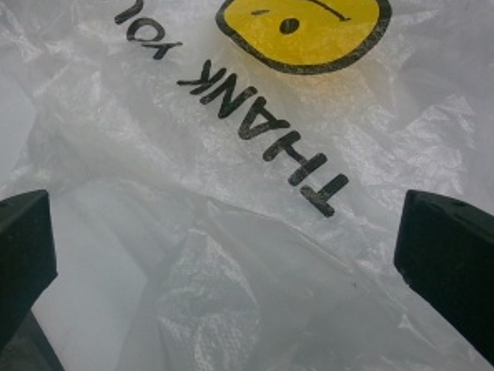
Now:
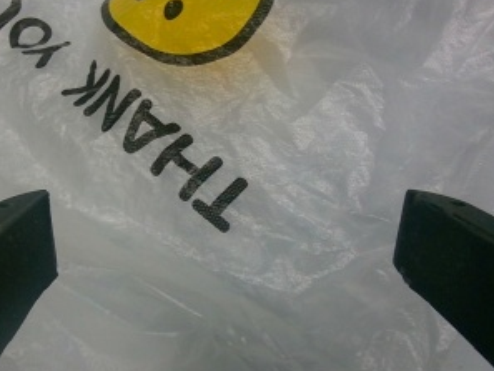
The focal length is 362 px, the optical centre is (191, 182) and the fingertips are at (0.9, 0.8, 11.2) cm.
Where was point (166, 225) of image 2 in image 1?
[273, 204]
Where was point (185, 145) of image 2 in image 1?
[294, 140]
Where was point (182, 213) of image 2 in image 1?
[289, 196]
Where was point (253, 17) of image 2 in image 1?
[366, 41]
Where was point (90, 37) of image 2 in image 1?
[204, 40]
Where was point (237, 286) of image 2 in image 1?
[337, 266]
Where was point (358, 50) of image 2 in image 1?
[454, 81]
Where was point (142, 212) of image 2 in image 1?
[250, 190]
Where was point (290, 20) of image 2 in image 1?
[398, 48]
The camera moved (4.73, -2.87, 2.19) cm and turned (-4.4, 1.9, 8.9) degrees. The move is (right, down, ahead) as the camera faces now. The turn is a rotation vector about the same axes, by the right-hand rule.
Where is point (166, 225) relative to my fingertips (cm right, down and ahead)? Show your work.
In image 1: (273, 204)
Lens distortion: small
Corrected for the turn = (273, 204) rotated by (4.4, -1.9, -8.9) degrees = (261, 164)
Shift in x = 261 - 166 = 95 px
Pixels from centre = 261 - 191 = 70 px
Depth = (focal length · move right - pixels from centre · move ahead) / shift = (362 · 4.73 - 70 · 2.19) / 95 = (1712.26 - 153.3) / 95 = 1558.96 / 95 = 16.4 cm
Right of the camera = (x - centre x) · depth / focal length = (166 - 191) · 16.4 / 362 = -1.1 cm
Down from the camera = (y - centre y) · depth / focal length = (225 - 182) · 16.4 / 362 = 1.9 cm
From the fingertips = (right, down, depth) - fingertips = (-1.1, 1.9, 16.4) - (0.9, 0.8, 11.2) = (-2.0, 1.1, 5.2) cm
Is that point where the fingertips would close? no
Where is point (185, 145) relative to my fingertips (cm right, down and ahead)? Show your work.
In image 1: (294, 140)
Lens distortion: small
Corrected for the turn = (294, 140) rotated by (4.4, -1.9, -8.9) degrees = (273, 97)
Shift in x = 273 - 185 = 88 px
Pixels from centre = 273 - 191 = 82 px
Depth = (focal length · move right - pixels from centre · move ahead) / shift = (362 · 4.73 - 82 · 2.19) / 88 = (1712.26 - 179.58) / 88 = 1532.68 / 88 = 17.4 cm
Right of the camera = (x - centre x) · depth / focal length = (185 - 191) · 17.4 / 362 = -0.3 cm
Down from the camera = (y - centre y) · depth / focal length = (145 - 182) · 17.4 / 362 = -1.8 cm
From the fingertips = (right, down, depth) - fingertips = (-0.3, -1.8, 17.4) - (0.9, 0.8, 11.2) = (-1.2, -2.6, 6.2) cm
Is that point where the fingertips would close? no
